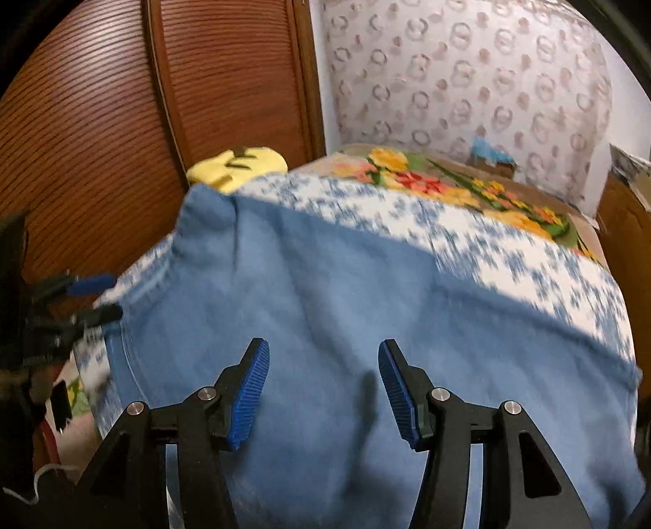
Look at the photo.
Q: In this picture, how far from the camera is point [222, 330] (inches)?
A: Around 6.9in.
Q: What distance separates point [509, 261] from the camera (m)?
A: Close to 0.236m.
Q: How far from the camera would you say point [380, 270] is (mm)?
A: Maybe 191mm.
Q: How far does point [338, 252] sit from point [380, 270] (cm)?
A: Around 3.5cm.
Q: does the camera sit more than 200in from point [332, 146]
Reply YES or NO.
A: NO
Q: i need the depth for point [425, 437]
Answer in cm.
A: That's 5.9cm.
